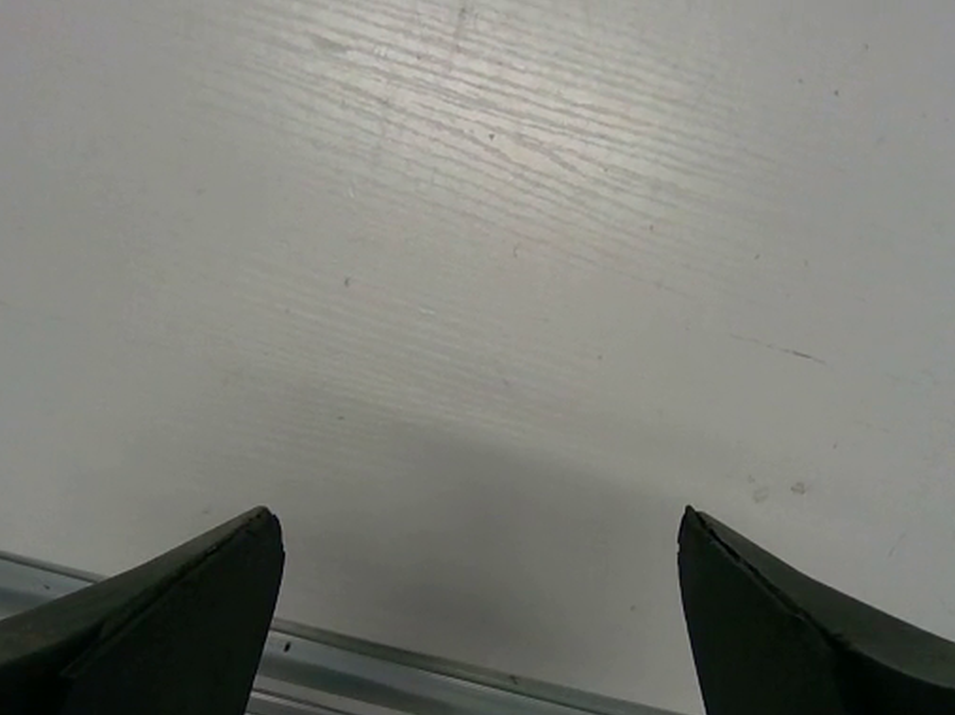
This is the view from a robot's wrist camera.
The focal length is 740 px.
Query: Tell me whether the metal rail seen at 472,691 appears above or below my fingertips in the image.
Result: The metal rail seen at 472,691 appears below the fingertips in the image.
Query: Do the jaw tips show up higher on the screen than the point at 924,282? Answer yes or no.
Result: No.
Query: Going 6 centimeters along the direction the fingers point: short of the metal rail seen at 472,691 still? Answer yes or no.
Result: No.
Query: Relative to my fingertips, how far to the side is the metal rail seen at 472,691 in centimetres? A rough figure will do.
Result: Left 1 centimeter.
